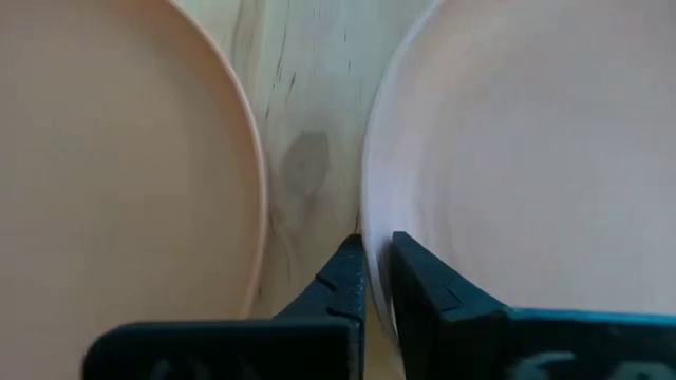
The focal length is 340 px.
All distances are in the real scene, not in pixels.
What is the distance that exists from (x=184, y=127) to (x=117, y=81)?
0.031 m

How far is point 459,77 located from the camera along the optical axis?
0.127m

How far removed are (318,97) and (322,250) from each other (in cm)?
5.8

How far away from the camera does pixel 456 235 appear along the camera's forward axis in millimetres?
120

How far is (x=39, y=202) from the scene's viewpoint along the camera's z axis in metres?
0.120

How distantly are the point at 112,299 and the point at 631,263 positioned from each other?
0.595 ft

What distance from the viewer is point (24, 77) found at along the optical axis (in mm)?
126

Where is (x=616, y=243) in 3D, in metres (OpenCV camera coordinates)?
(0.098, 0.019, 0.122)

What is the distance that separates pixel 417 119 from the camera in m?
0.124

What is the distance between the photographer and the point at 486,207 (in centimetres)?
12.2

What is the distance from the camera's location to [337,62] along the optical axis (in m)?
0.134

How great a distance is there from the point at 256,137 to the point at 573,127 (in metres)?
0.119

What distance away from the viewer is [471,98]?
0.128 meters

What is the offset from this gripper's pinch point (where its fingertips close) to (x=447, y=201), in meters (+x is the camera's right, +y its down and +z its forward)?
(0.026, -0.015, 0.013)

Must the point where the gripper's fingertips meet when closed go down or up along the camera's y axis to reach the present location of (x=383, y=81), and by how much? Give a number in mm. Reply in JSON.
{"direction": "up", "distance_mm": 56}

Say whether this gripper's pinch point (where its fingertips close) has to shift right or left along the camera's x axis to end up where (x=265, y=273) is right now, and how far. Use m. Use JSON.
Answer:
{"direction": "left", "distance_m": 0.038}

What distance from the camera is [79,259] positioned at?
0.117 meters

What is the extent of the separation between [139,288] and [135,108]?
0.065m

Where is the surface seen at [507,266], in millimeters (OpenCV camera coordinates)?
(57, 27, 119)

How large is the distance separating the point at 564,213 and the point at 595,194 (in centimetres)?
1.4

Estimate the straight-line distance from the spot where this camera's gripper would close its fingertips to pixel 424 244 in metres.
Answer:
0.019

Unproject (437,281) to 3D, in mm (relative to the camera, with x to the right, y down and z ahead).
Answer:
(20, 19, 73)
